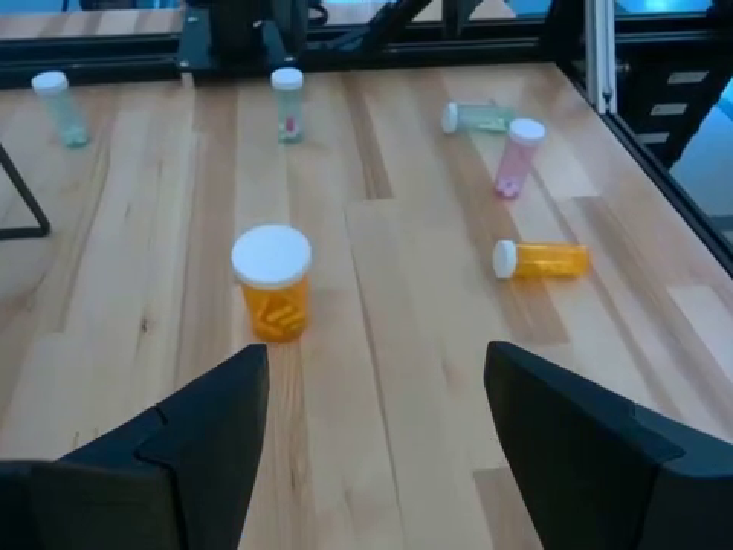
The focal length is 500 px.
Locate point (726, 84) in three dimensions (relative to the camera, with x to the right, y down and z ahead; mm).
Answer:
(445, -236, 643)

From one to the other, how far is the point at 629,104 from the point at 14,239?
692 mm

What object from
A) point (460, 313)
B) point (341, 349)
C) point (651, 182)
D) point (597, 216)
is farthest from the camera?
point (651, 182)

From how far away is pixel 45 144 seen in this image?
1.433ft

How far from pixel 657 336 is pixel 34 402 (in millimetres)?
399

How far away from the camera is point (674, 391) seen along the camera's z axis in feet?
1.038

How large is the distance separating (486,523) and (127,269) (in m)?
0.286

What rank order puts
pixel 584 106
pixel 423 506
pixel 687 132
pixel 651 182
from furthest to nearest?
pixel 687 132 > pixel 584 106 > pixel 651 182 > pixel 423 506

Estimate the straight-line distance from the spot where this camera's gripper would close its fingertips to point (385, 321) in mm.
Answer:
226

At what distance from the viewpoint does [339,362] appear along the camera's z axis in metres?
0.313

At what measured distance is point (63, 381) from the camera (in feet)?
0.949

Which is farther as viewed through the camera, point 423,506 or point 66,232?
point 66,232

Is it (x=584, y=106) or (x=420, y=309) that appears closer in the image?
(x=420, y=309)

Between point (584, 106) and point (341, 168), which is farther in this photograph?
point (584, 106)

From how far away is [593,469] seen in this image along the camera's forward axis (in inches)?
2.81

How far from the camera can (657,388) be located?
0.316m

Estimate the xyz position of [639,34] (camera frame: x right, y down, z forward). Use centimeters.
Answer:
(31.9, -28.3, 60.2)

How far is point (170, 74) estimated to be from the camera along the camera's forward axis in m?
0.516

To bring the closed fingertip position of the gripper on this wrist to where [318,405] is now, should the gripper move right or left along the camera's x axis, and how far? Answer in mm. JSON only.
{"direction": "left", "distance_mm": 31}

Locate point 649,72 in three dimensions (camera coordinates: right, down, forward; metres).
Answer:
(0.340, -0.244, 0.618)

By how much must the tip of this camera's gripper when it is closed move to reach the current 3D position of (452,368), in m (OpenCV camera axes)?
(0.051, 0.039, 0.206)

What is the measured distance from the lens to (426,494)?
0.265 meters

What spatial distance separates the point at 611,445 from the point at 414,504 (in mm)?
217

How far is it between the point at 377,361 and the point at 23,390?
21.8 centimetres

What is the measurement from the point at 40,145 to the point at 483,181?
40.6 centimetres

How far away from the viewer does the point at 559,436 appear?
79mm

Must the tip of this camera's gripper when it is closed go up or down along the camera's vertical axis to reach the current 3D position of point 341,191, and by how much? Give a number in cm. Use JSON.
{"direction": "up", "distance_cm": 9.0}
